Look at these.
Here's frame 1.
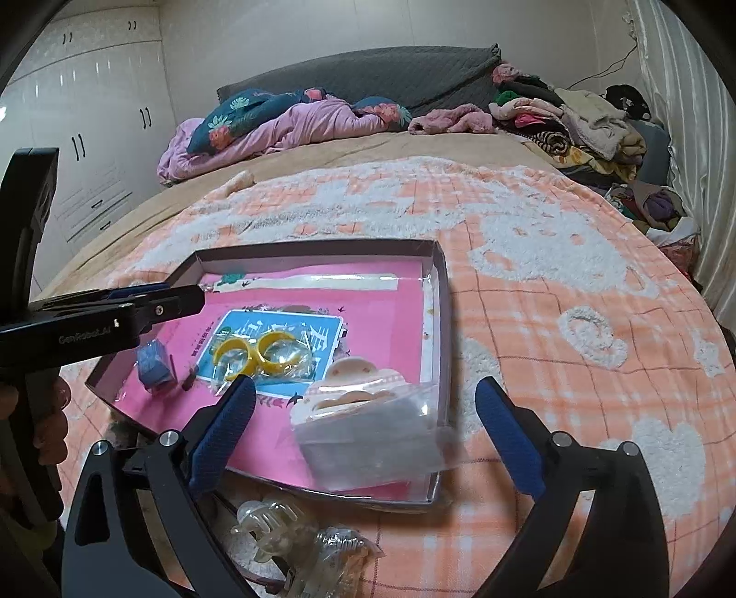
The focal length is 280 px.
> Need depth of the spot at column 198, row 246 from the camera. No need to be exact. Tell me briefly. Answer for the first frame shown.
Approximately 16 in.
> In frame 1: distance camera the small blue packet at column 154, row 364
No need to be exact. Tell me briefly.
7 in, roughly.
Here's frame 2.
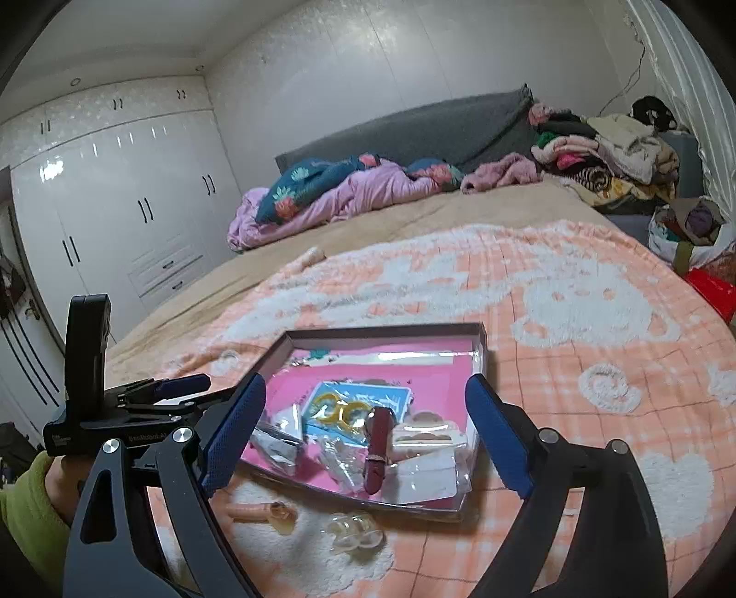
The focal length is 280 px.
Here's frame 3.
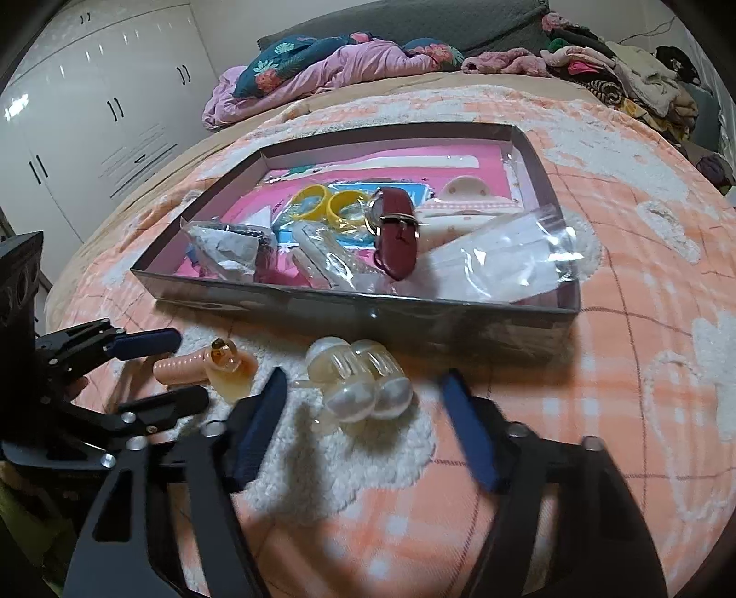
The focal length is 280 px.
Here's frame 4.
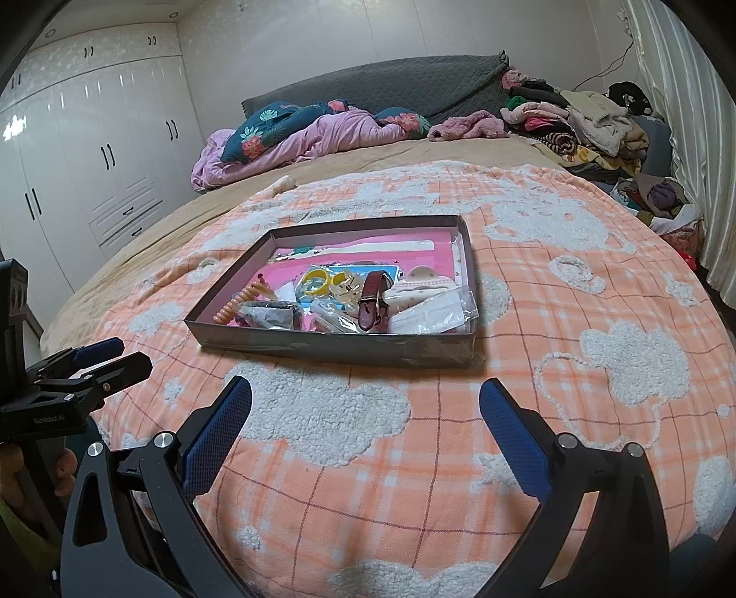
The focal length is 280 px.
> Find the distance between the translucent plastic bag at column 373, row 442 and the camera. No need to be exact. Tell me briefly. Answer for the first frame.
The camera is 5 in from the translucent plastic bag at column 373, row 442.
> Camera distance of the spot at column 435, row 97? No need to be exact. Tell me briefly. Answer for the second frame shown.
66 in from the camera.
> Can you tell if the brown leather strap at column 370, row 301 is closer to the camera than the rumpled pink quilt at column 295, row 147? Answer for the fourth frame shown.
yes
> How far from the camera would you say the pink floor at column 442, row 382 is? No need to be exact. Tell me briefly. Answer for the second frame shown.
Looks like 12 in.
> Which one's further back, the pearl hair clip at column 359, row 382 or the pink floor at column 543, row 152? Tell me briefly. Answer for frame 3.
The pink floor is further away.
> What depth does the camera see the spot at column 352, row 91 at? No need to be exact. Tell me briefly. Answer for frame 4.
I'd say 66 in.
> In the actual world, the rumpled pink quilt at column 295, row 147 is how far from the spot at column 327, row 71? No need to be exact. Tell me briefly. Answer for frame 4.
It's about 42 in.
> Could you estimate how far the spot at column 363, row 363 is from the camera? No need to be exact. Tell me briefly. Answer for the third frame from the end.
It's roughly 15 in from the lens.
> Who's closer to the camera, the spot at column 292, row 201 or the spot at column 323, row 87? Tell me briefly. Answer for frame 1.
The spot at column 292, row 201 is closer.
